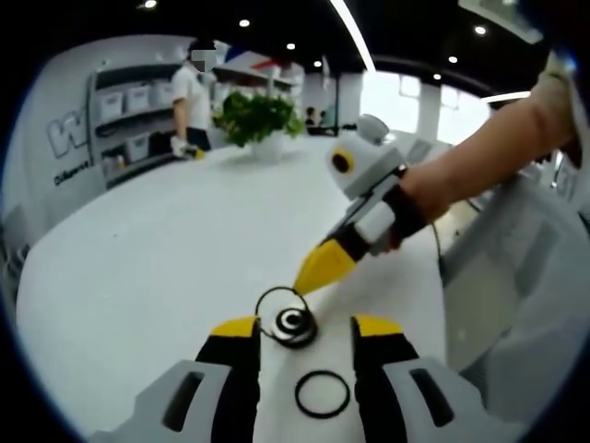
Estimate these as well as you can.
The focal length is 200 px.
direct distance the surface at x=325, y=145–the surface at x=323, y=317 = 120.4 centimeters.
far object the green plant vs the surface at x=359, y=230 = The green plant.
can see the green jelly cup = Nope.
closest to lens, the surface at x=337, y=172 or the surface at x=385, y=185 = The surface at x=385, y=185.
